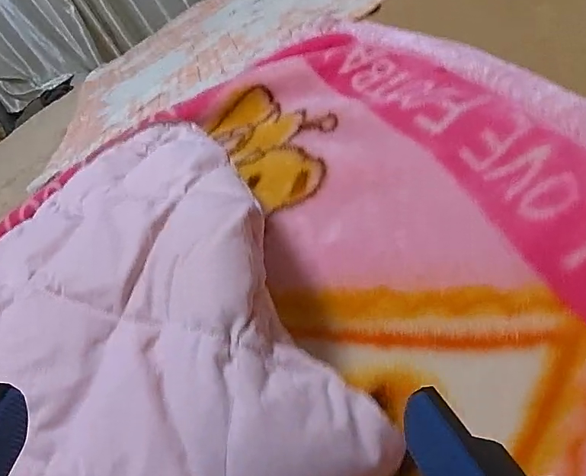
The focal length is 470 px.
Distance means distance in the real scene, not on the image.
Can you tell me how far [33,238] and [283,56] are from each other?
0.355 m

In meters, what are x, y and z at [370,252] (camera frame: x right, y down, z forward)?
(0.045, 0.008, 0.265)

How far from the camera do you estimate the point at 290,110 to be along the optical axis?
439 millimetres

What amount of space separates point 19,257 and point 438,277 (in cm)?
24.0

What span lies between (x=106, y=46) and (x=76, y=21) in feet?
0.742

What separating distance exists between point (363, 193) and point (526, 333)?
6.01 inches

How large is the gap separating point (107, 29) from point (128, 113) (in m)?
1.862

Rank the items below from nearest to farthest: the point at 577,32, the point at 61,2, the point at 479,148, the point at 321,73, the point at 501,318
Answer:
the point at 501,318 < the point at 479,148 < the point at 577,32 < the point at 321,73 < the point at 61,2

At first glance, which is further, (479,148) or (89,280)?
(479,148)

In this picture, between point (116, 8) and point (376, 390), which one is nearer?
point (376, 390)

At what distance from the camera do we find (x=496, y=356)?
0.604 ft

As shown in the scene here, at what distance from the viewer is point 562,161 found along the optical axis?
243 millimetres

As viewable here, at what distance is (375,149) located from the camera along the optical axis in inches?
13.21

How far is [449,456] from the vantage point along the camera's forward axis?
88 mm

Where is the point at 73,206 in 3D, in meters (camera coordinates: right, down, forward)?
(-0.136, -0.021, 0.269)

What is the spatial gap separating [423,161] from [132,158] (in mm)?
192

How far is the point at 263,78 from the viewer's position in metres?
0.477

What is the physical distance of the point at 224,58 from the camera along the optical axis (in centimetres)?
72.9

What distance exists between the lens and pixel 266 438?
0.444ft

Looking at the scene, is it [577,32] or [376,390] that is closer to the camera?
[376,390]

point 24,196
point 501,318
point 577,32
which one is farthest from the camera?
point 24,196

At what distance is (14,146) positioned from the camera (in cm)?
118.3

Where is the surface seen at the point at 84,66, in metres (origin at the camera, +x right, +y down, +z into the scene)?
(-1.122, -0.973, 2.284)
